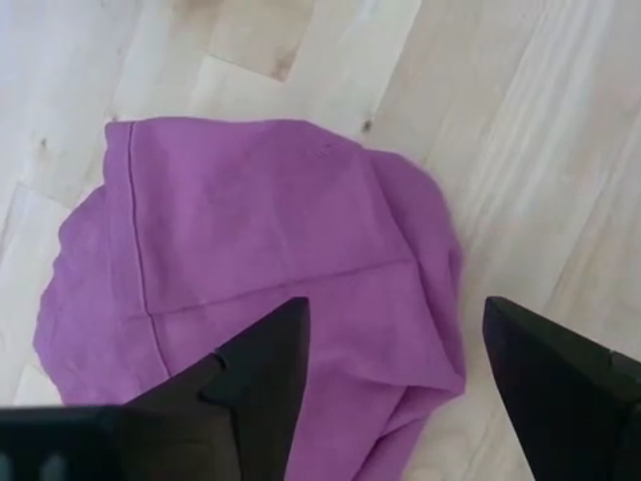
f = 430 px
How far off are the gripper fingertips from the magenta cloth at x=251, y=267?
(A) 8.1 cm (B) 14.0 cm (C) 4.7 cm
(A)
